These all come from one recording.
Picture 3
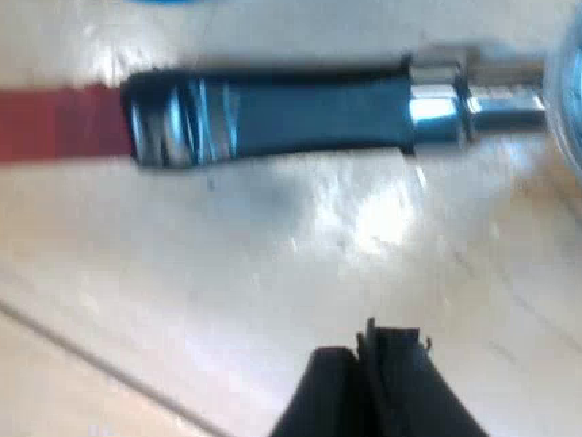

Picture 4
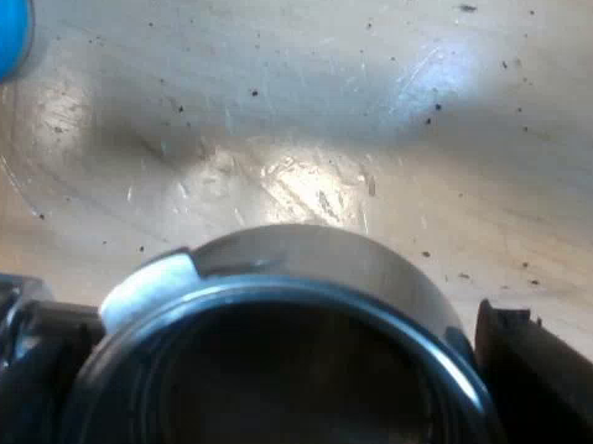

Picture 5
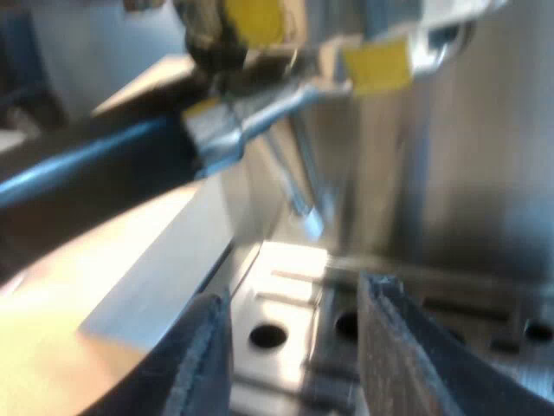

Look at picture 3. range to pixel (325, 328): 227 millimetres
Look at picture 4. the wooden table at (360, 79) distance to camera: 229 millimetres
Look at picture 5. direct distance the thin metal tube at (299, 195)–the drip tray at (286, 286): 48 millimetres
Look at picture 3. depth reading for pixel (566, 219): 198 millimetres
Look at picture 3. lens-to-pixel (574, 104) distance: 165 millimetres
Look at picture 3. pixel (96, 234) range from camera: 248 millimetres
